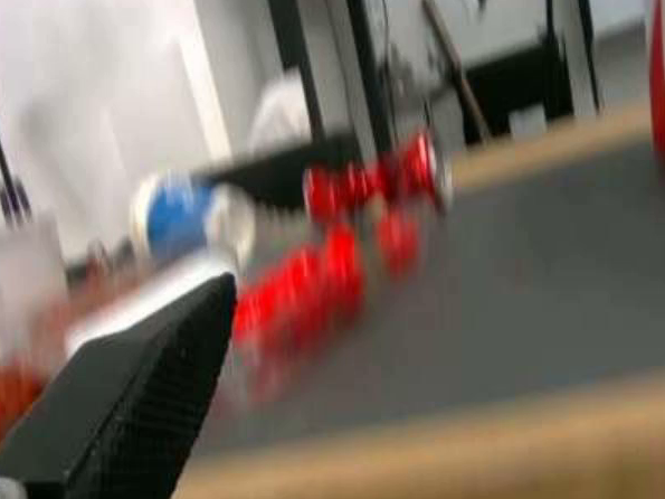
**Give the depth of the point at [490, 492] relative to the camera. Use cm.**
around 15.5 centimeters

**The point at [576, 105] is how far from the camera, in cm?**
around 250.1 centimeters

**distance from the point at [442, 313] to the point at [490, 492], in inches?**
around 4.7 inches

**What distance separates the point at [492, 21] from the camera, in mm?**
around 2567 millimeters

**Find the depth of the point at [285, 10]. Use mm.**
around 978 millimeters

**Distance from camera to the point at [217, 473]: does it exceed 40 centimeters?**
no

